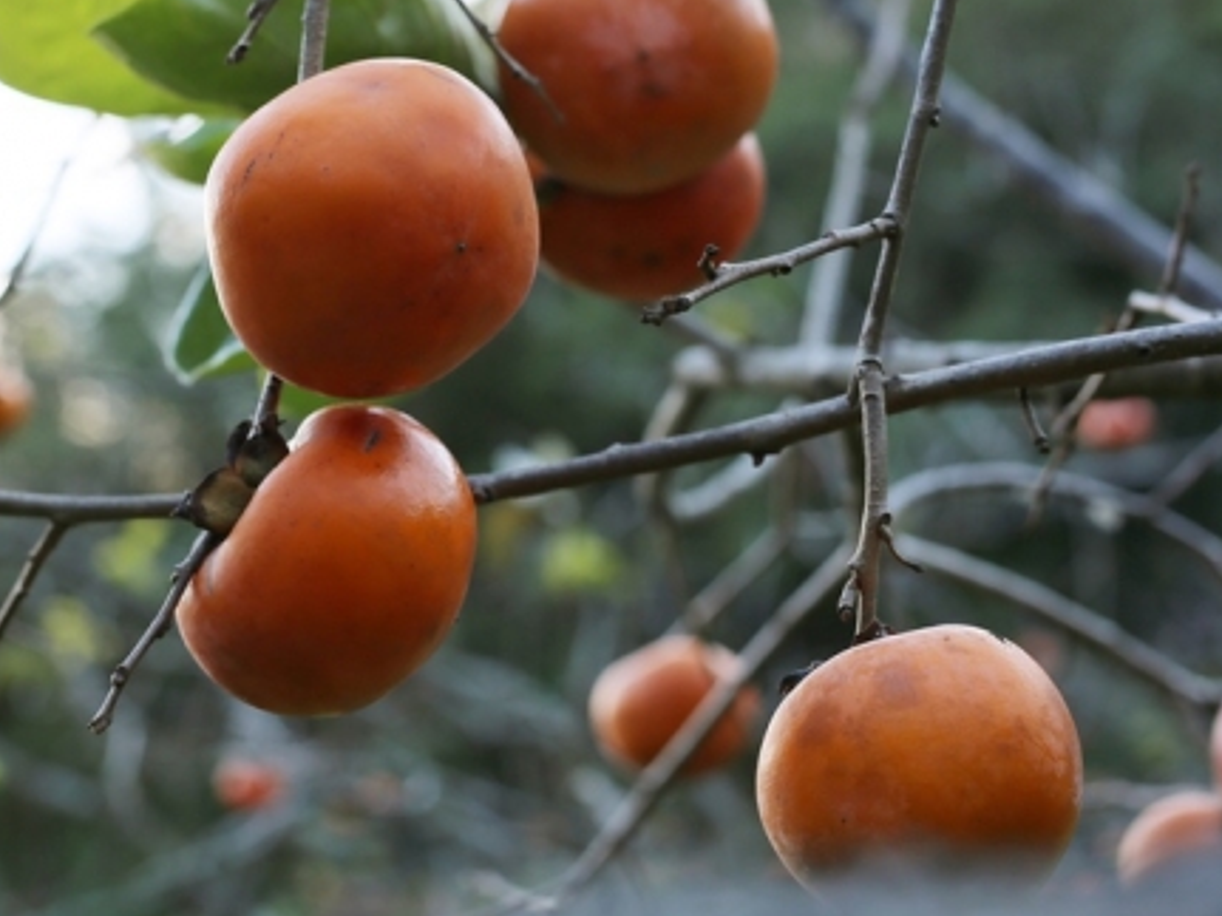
Estimate how far from the lens the ripe persimmon at (372, 228) is. Tell me briefly.
Around 16.2 inches.
how far away is point (466, 233) from the camera in this shot
Tell me briefly.
About 16.6 inches from the camera.
How much distance lies between the ripe persimmon at (372, 228) and point (381, 412), point to point? Tell me briefly.
About 1.8 inches.
